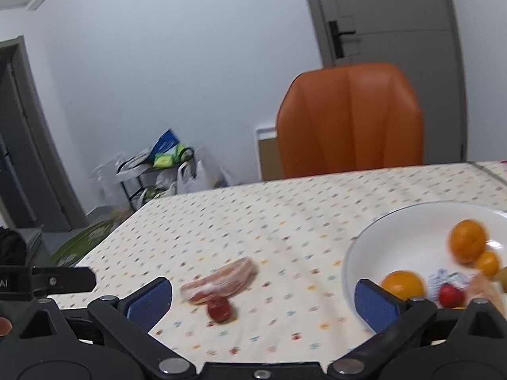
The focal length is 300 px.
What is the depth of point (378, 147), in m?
0.900
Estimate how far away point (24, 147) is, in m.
2.249
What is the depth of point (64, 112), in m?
2.229
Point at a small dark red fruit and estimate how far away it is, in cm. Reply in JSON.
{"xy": [219, 308], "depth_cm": 27.2}
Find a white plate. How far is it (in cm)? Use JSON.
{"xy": [410, 236], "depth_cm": 28.7}
